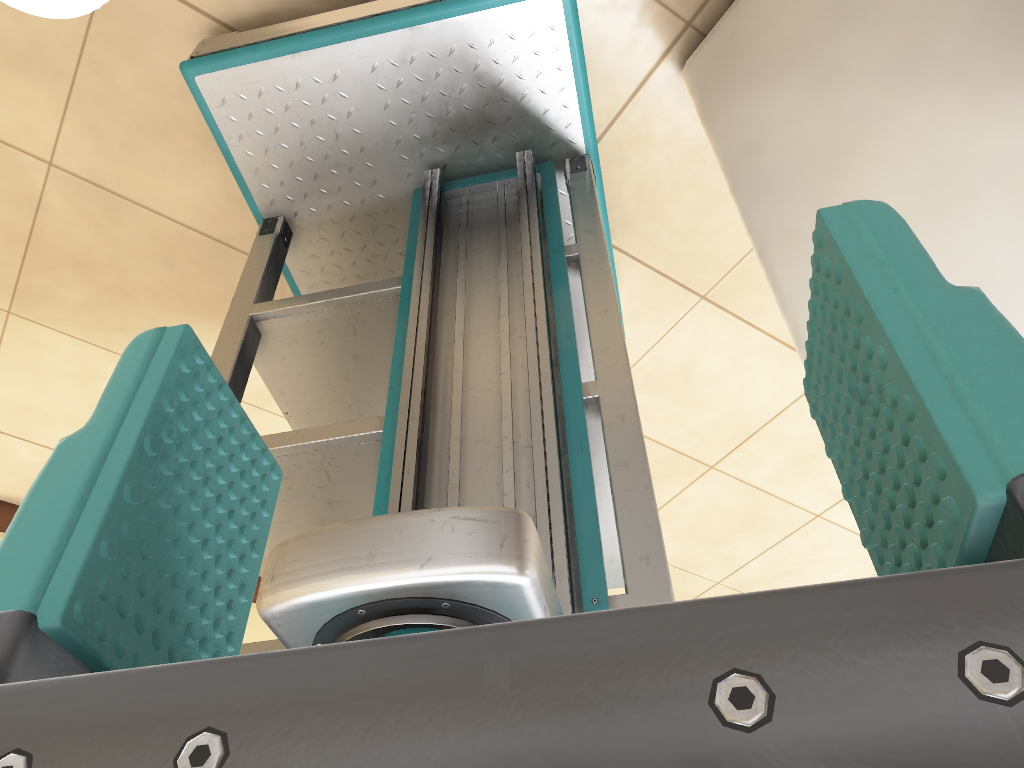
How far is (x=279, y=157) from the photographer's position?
3.929ft

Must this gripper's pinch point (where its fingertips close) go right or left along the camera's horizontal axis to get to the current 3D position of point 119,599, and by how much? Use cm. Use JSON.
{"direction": "left", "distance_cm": 4.8}

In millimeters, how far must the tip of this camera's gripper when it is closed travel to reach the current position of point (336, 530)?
368

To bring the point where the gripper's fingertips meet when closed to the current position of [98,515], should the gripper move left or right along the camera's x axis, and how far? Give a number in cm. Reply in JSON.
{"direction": "left", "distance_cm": 5.1}

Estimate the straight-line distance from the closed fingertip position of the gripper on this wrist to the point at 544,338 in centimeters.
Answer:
74.0

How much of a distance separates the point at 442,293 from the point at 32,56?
780 millimetres

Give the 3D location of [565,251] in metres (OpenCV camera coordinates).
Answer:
(0.070, -0.173, 1.037)

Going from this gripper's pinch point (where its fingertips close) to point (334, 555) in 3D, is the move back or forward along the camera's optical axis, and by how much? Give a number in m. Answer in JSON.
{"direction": "forward", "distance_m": 0.328}

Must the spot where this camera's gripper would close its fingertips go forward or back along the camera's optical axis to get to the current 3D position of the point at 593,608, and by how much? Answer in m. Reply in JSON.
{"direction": "forward", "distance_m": 0.532}

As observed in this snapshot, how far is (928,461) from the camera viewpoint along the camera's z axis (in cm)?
8.4

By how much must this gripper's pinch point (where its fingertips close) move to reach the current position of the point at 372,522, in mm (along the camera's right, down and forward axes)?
(-82, 86, 338)

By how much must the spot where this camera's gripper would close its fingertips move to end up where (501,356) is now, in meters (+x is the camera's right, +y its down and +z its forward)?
(-0.012, -0.027, 0.779)

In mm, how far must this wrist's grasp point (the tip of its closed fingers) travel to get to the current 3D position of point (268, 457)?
48

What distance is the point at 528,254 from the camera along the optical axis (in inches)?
38.86

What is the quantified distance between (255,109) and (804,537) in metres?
1.749

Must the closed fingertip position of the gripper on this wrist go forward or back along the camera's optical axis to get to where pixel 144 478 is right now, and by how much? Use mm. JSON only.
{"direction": "back", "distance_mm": 25}

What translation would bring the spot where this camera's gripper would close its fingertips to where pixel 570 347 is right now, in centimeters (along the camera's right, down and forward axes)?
(6.6, -3.7, 76.5)

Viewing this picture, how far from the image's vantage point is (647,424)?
1836 millimetres

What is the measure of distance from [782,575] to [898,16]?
5.829 ft

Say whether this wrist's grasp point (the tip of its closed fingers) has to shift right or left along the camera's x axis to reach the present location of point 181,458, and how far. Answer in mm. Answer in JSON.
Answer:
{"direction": "left", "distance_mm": 48}
